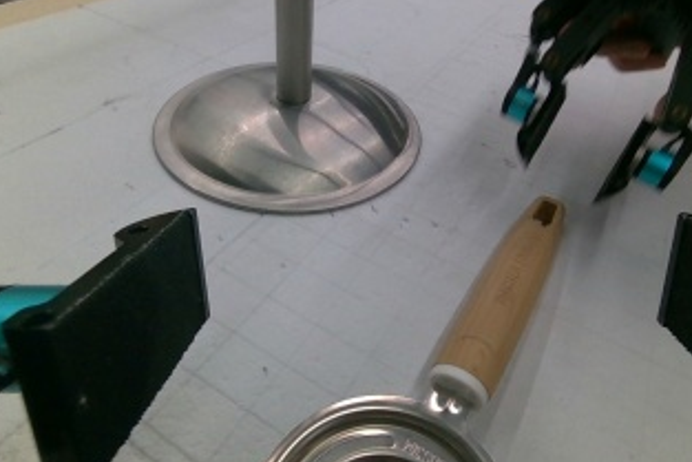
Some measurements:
Regarding the picture, is the handle at (480, 343) down or up from the steel kitchen utensil at (396, 432)? -> up
width of the handle at (480, 343) more than 5cm? Answer yes or no. -> no
which way should the handle at (480, 343) move sideways to be horizontally centered in the image? one word please. -> left
